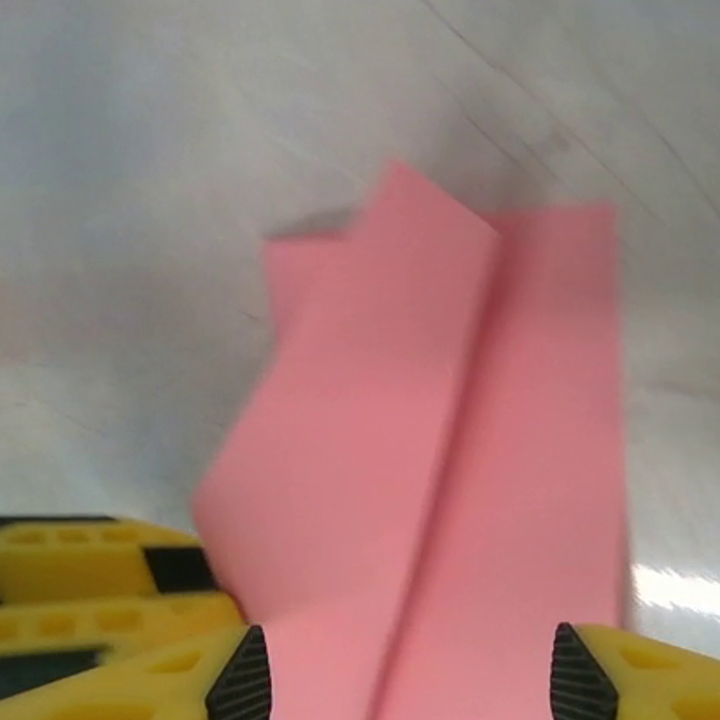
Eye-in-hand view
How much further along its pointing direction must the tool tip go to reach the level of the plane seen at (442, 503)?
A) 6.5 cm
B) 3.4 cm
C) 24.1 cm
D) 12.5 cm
A
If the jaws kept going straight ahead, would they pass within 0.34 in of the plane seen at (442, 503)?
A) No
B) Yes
A
